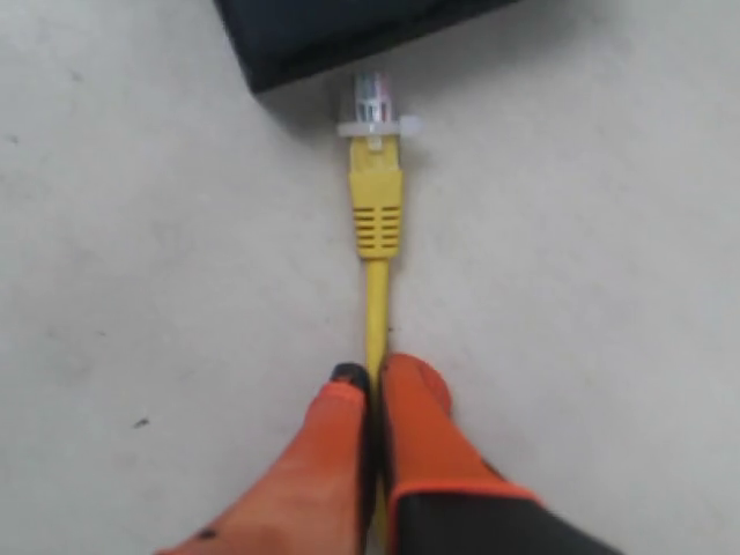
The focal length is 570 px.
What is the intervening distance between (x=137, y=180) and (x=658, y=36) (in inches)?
4.91

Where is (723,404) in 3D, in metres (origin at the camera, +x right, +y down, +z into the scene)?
(0.086, 0.036, 0.140)

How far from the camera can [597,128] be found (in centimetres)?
13.5

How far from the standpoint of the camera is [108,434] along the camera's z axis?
12.0cm

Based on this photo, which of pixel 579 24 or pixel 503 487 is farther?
pixel 579 24

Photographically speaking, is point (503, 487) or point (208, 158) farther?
point (208, 158)

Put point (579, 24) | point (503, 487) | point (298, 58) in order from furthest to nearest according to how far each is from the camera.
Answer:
point (579, 24)
point (298, 58)
point (503, 487)

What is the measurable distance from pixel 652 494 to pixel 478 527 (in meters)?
0.098

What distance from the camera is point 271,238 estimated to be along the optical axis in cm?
12.5

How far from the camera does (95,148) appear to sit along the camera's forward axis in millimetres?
120

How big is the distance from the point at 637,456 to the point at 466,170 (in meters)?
0.079

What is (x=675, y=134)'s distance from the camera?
13.8 centimetres

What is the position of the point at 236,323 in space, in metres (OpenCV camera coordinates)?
(-0.029, 0.015, 0.124)

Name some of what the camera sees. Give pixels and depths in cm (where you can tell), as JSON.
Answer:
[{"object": "yellow ethernet cable", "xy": [378, 213]}, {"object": "black network box", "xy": [337, 28], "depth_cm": 10.3}]

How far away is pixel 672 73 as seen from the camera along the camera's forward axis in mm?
138

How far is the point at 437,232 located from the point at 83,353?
8.0 cm

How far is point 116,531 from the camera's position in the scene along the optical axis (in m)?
0.121

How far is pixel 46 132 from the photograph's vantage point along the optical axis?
0.119 meters
